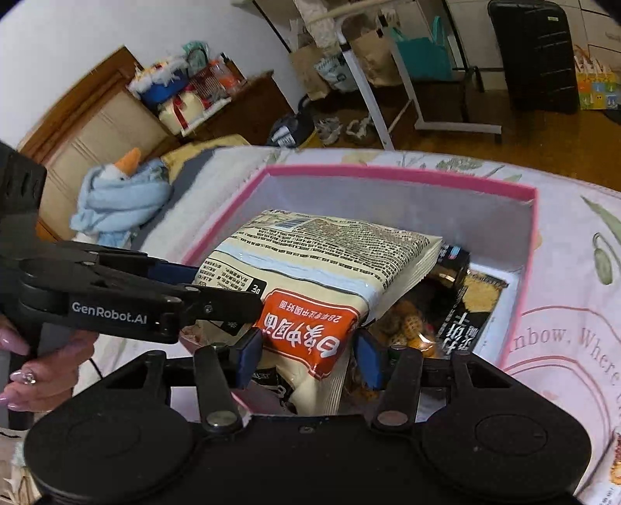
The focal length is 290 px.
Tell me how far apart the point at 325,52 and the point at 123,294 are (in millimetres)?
1306

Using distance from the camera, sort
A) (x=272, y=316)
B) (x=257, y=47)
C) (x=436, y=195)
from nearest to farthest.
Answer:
(x=272, y=316)
(x=436, y=195)
(x=257, y=47)

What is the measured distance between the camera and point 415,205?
9.12 inches

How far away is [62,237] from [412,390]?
4.151 feet

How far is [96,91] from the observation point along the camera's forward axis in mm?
803

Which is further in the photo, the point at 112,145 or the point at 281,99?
the point at 281,99

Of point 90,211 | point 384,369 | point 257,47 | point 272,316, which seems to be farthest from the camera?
point 257,47

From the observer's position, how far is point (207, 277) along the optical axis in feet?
0.647

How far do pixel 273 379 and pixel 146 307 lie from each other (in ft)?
0.226

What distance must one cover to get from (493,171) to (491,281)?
180 millimetres

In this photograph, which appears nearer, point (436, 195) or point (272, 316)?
point (272, 316)

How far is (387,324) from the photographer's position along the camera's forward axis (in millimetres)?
204

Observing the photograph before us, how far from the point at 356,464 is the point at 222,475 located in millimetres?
23

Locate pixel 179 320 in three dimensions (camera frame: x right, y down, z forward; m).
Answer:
(-0.059, 0.023, 0.125)

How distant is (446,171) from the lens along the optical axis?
18.7 cm

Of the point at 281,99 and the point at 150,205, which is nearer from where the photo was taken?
the point at 150,205

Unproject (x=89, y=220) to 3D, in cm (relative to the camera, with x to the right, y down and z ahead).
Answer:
(-66.5, -15.4, 69.8)

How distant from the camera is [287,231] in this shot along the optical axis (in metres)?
0.177

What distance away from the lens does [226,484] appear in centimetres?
3.6

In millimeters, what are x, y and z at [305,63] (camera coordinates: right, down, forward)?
(2, -1133, 1293)

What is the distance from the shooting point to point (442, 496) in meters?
0.033

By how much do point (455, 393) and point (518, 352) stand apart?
18.0 centimetres

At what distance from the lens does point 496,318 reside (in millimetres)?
199
